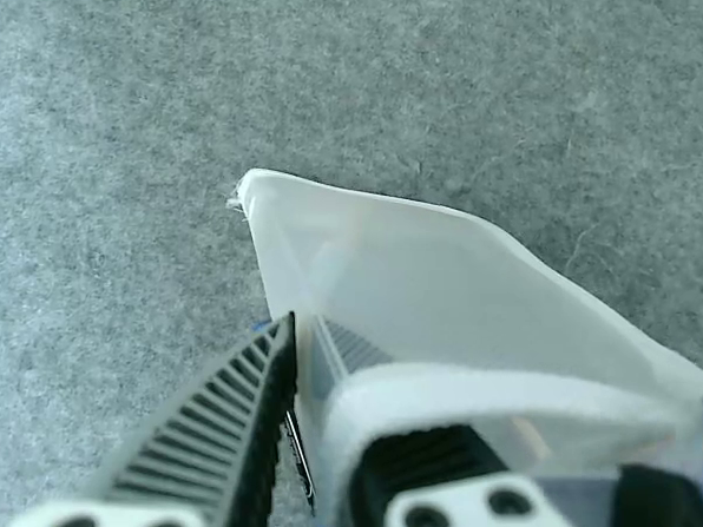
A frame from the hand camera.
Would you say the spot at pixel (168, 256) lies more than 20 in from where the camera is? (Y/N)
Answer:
N.
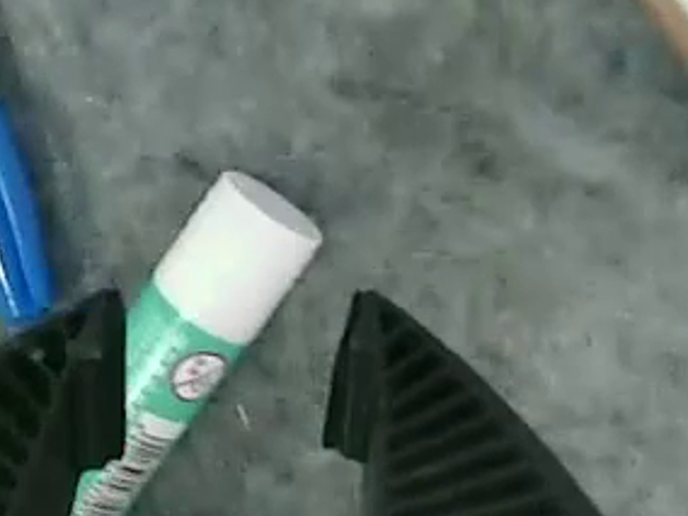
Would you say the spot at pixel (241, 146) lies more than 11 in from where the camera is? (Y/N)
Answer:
N.
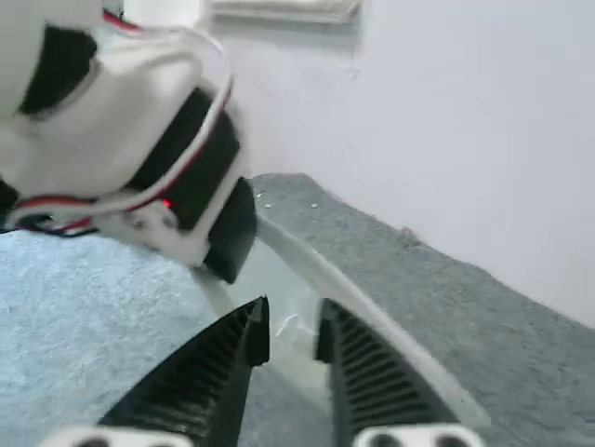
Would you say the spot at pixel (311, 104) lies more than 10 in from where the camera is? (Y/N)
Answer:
Y.
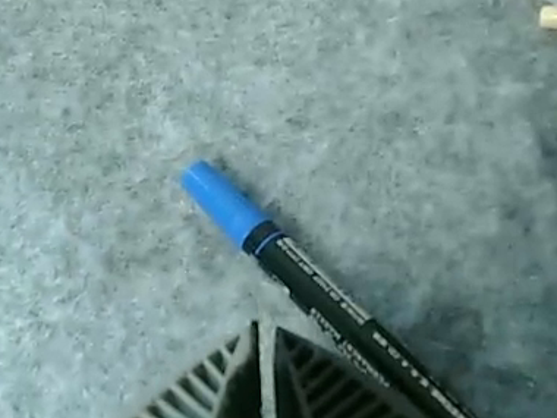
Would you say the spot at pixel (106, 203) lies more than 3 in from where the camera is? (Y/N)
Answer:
Y.
